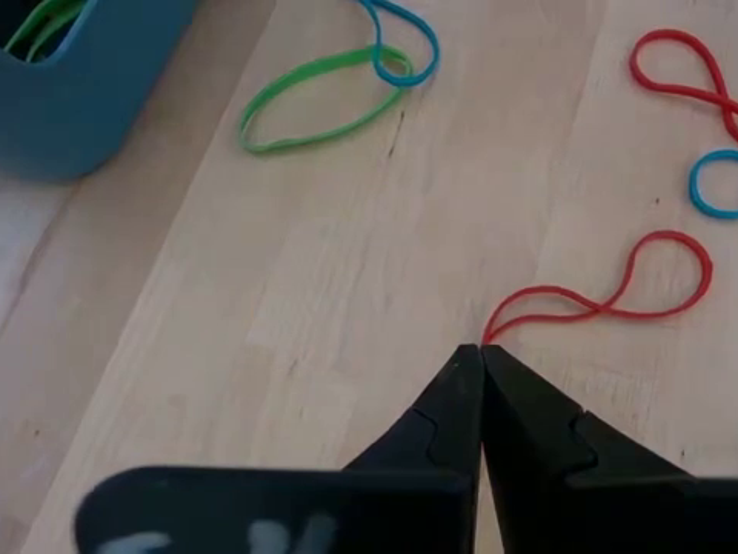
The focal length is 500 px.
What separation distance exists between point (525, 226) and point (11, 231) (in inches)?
8.07

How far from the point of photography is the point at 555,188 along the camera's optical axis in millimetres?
180

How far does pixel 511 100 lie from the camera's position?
0.194 meters

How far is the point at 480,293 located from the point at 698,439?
8.4cm

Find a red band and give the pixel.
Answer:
[600, 310]

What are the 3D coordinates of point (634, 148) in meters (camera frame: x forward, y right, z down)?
(0.180, 0.101, -0.049)

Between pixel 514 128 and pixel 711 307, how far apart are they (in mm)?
96

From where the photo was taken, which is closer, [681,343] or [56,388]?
[681,343]

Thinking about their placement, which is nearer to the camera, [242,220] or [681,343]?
[681,343]

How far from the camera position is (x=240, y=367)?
0.182 metres

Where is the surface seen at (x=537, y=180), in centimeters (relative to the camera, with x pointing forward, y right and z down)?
(18.3, 6.4, -3.6)

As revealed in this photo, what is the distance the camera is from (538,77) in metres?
0.195

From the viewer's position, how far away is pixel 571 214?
0.580 feet

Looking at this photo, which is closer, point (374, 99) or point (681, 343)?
point (681, 343)

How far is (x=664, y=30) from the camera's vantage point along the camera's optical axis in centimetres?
19.1

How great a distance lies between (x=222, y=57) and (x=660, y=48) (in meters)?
0.184

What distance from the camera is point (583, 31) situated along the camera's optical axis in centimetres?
19.8

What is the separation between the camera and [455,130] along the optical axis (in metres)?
0.194
